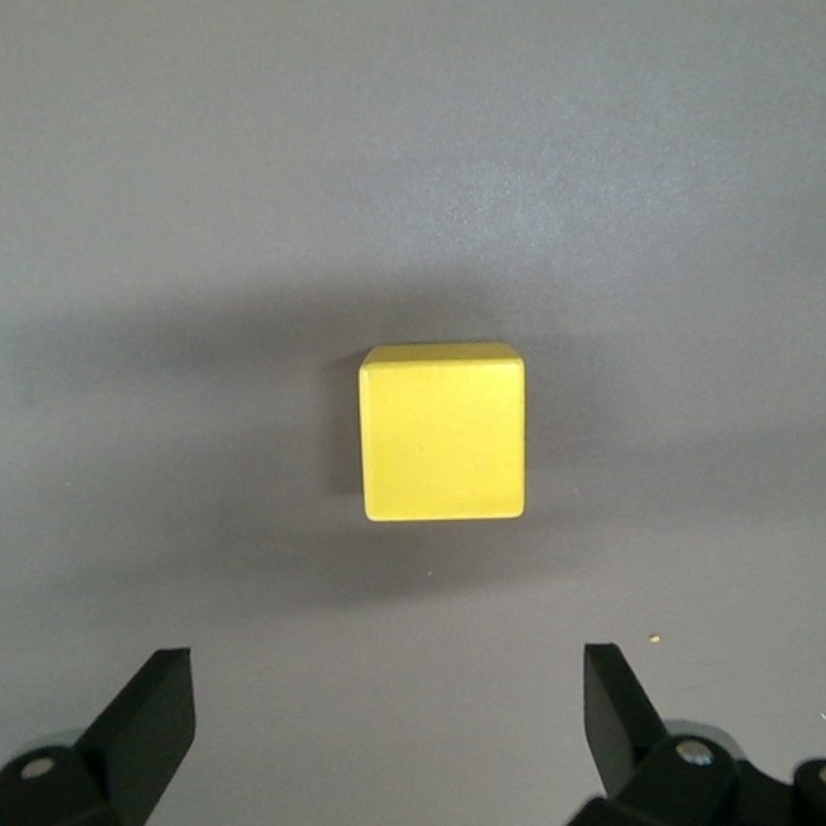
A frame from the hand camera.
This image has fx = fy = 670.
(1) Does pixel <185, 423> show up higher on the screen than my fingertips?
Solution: yes
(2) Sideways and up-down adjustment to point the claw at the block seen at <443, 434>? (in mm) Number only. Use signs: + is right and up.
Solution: [14, 49]
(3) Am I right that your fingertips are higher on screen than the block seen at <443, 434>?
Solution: no
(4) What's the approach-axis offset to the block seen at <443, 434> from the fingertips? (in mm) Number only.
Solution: 43
